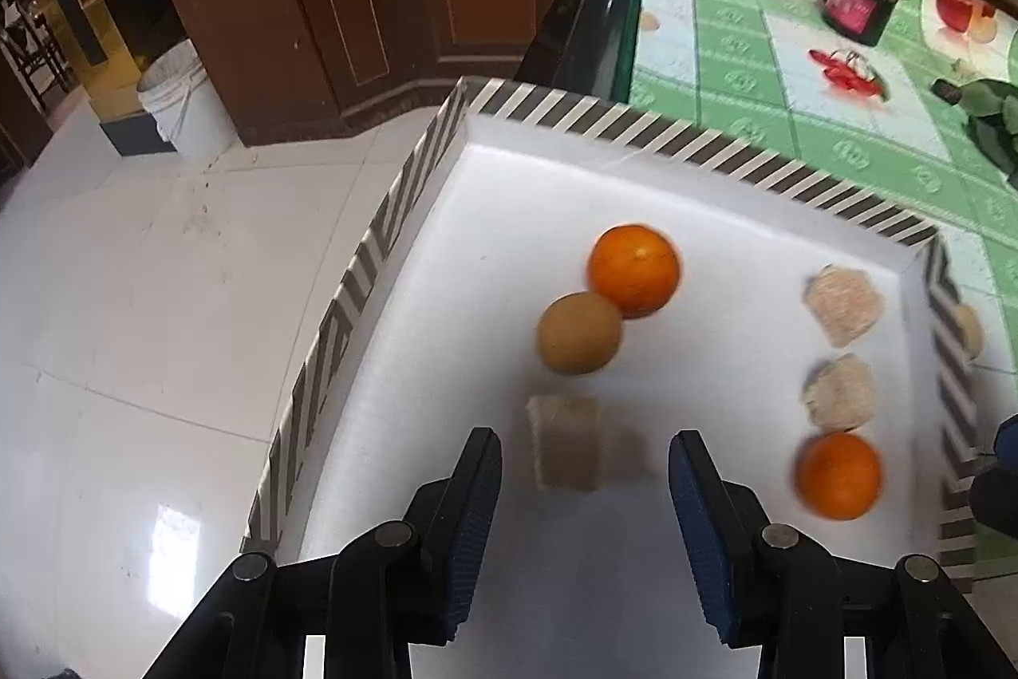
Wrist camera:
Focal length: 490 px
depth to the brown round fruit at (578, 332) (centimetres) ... 15.2
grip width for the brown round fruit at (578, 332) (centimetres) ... 2.8
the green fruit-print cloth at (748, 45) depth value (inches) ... 11.7
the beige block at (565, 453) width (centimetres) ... 1.9
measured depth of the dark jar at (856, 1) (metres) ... 0.294
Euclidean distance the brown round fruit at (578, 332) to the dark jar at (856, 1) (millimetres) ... 381
